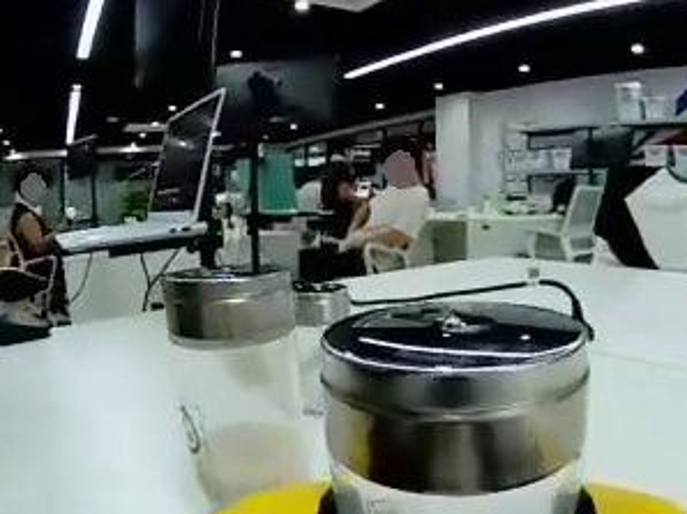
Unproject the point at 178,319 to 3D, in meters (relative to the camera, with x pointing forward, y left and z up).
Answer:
(0.181, 0.065, -0.023)

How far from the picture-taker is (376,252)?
2.45 m

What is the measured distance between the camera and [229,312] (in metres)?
0.17

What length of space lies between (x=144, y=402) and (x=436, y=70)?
6.21m

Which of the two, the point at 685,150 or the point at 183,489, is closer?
the point at 183,489

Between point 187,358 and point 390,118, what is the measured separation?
20.763 ft

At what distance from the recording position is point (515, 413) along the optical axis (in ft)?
0.23

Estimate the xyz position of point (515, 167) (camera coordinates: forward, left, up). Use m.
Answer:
(5.512, -2.024, 1.098)

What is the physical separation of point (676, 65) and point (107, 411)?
5.67 metres

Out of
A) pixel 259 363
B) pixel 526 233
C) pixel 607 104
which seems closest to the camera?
pixel 259 363

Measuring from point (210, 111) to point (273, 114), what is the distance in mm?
1308

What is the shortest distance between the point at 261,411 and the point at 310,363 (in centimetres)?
15.0

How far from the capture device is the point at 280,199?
2019 mm

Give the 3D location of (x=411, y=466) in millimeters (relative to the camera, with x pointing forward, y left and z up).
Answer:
(74, -10, -34)

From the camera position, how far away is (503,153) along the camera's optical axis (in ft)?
18.43

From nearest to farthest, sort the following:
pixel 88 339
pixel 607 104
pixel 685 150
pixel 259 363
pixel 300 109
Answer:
1. pixel 259 363
2. pixel 88 339
3. pixel 300 109
4. pixel 685 150
5. pixel 607 104

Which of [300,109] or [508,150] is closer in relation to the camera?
[300,109]

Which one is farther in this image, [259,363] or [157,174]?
[157,174]

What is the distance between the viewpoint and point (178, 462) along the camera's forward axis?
10.70 inches

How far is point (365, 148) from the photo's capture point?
5.93 metres

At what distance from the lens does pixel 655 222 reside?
3.430 ft

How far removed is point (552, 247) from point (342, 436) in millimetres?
3433

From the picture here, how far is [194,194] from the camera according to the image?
2.696ft
